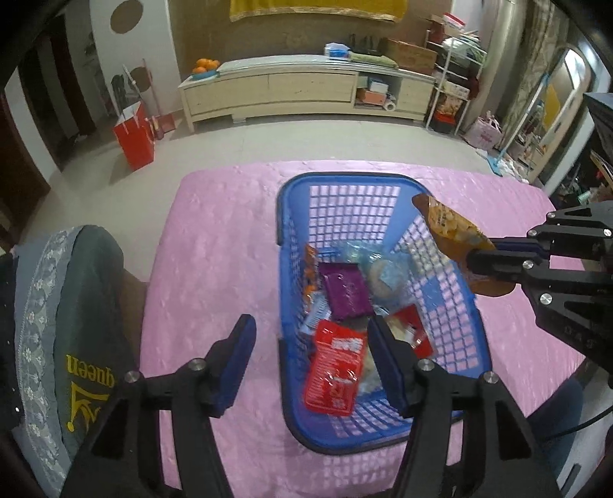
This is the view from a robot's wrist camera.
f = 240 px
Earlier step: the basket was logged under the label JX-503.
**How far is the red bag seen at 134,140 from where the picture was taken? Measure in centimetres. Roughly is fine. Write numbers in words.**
one hundred centimetres

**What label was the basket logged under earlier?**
JX-503

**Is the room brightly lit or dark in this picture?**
The room is brightly lit.

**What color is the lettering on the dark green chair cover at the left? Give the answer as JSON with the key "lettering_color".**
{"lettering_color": "yellow"}

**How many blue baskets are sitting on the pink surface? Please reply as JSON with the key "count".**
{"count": 1}

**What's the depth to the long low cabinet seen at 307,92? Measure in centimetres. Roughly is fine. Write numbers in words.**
one hundred twenty-five centimetres

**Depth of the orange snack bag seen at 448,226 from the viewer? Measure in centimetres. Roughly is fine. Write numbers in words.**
thirteen centimetres

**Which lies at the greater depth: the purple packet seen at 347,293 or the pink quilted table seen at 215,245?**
the pink quilted table

